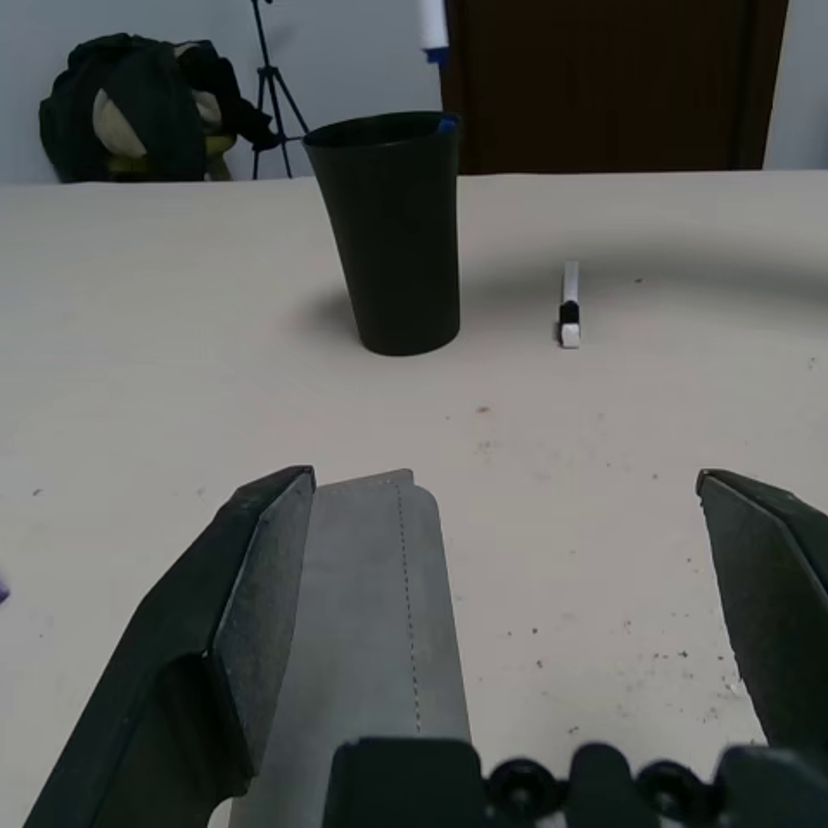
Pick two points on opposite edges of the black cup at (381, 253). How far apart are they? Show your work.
Physical span ≈ 13.2 cm
Edge pixels: (380, 116), (382, 353)
Span in the image = √((382 - 380)² + (353 - 116)²) = 237 px
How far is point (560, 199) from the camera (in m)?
0.578
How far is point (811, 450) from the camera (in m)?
0.272
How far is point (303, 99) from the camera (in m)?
2.172
